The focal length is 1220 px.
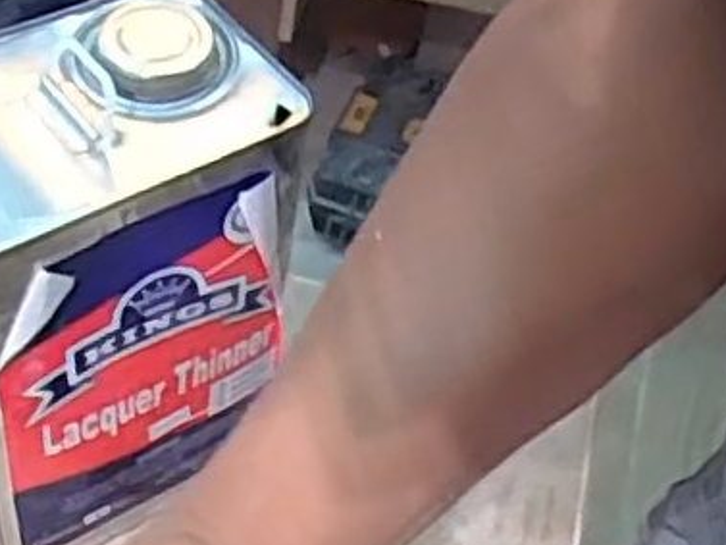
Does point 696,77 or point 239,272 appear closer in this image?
point 696,77

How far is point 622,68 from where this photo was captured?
30.9cm

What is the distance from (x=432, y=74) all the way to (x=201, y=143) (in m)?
1.390

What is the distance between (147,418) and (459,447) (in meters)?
0.291

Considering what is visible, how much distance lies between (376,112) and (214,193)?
52.70 inches

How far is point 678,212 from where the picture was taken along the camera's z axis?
0.303 meters

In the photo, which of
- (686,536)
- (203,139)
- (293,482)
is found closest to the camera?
(293,482)

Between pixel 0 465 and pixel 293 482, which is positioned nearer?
pixel 293 482

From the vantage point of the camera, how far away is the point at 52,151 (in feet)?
1.453

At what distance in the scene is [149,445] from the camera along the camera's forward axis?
0.554 m

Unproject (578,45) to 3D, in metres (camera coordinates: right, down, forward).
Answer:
(0.054, -0.057, 0.313)

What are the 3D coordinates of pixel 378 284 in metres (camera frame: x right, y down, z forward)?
(0.004, 0.003, 0.289)

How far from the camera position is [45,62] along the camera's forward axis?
0.468 m

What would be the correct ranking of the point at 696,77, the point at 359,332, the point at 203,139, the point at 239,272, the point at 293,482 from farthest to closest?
the point at 239,272
the point at 203,139
the point at 696,77
the point at 359,332
the point at 293,482

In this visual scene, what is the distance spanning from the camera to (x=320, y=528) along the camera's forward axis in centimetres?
24.7

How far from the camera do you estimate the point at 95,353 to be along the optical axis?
1.585 feet

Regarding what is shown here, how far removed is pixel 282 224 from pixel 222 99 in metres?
0.059

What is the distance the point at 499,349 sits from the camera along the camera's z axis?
0.912 feet

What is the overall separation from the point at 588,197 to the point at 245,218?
20.9cm

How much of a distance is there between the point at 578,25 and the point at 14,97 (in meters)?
0.240

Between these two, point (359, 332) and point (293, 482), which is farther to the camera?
point (359, 332)

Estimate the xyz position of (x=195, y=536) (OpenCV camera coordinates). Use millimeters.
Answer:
(-33, 52, 238)

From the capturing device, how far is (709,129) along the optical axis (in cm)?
30.9
